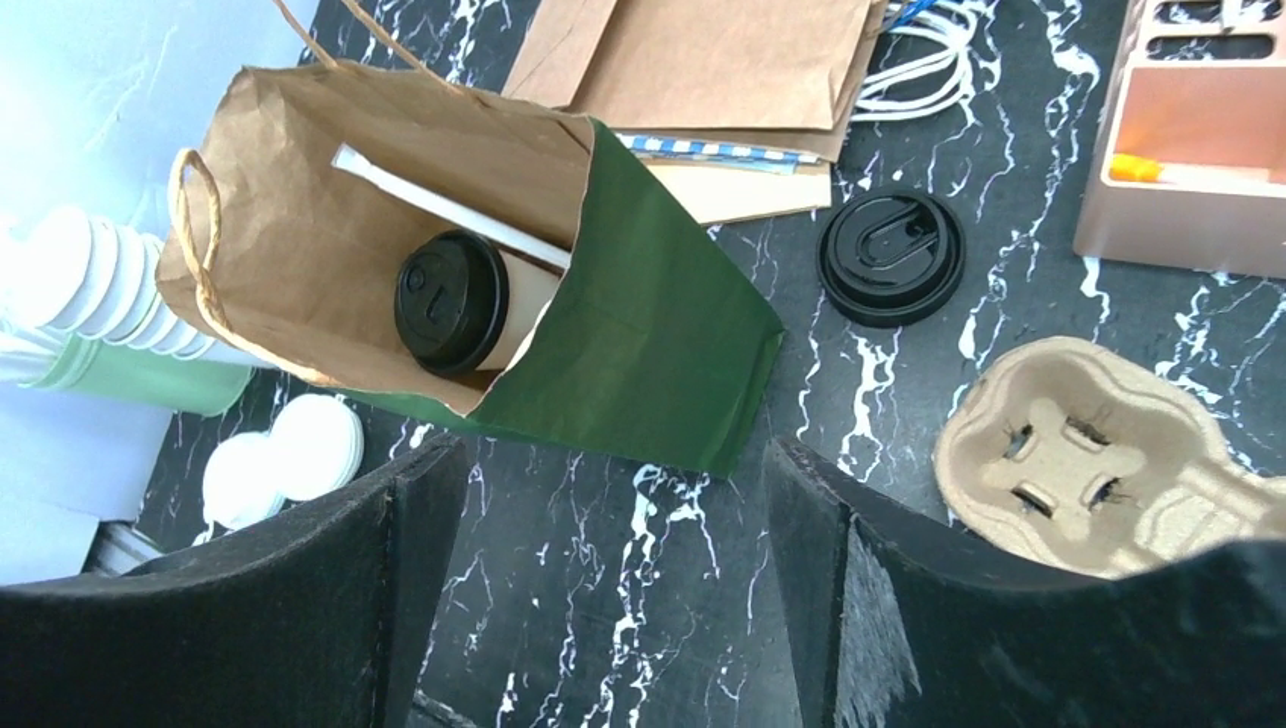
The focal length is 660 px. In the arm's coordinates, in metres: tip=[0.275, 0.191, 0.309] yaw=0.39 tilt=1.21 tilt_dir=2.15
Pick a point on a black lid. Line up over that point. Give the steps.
Black lid: pixel (890, 251)
Spot straight below the gripper: (837, 523)
Gap right in the picture ≈ 0.052 m
Gap up in the picture ≈ 0.159 m
Picture right, in the arm's axes = (cos(yaw), sin(yaw)) = (cos(0.39), sin(0.39)) = (0.925, 0.380)
Picture up, in the arm's axes = (-sin(yaw), cos(yaw)) = (-0.380, 0.925)
Move = gap right × picture right + gap up × picture up = 0.052 × (0.925, 0.380) + 0.159 × (-0.380, 0.925) = (-0.012, 0.167) m
New position = tip + move = (0.275, 0.191) + (-0.012, 0.167) = (0.263, 0.358) m
Length of the move = √((-0.012)² + 0.167²) = 0.167 m
Lined up to begin with (within 0.02 m)? 0.167 ≥ 0.02, so no
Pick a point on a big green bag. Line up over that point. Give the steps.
Big green bag: pixel (636, 379)
Spot straight below the gripper: (837, 523)
Gap right in the picture ≈ -0.051 m
Gap up in the picture ≈ 0.053 m
Picture right, in the arm's axes = (cos(yaw), sin(yaw)) = (cos(0.39), sin(0.39)) = (0.925, 0.380)
Picture up, in the arm's axes = (-sin(yaw), cos(yaw)) = (-0.380, 0.925)
Move = gap right × picture right + gap up × picture up = -0.051 × (0.925, 0.380) + 0.053 × (-0.380, 0.925) = (-0.067, 0.030) m
New position = tip + move = (0.275, 0.191) + (-0.067, 0.030) = (0.208, 0.221) m
Length of the move = √((-0.067)² + 0.030²) = 0.073 m
Lined up to begin with (within 0.02 m)? 0.073 ≥ 0.02, so no
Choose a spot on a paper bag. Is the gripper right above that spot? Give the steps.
Paper bag: pixel (658, 64)
Spot straight below the gripper: (837, 523)
Gap right in the picture ≈ -0.090 m
Gap up in the picture ≈ 0.336 m
Picture right, in the arm's axes = (cos(yaw), sin(yaw)) = (cos(0.39), sin(0.39)) = (0.925, 0.380)
Picture up, in the arm's axes = (-sin(yaw), cos(yaw)) = (-0.380, 0.925)
Move = gap right × picture right + gap up × picture up = -0.090 × (0.925, 0.380) + 0.336 × (-0.380, 0.925) = (-0.211, 0.277) m
New position = tip + move = (0.275, 0.191) + (-0.211, 0.277) = (0.064, 0.468) m
Length of the move = √((-0.211)² + 0.277²) = 0.348 m
Lined up (within 0.02 m)? 0.348 ≥ 0.02, so no
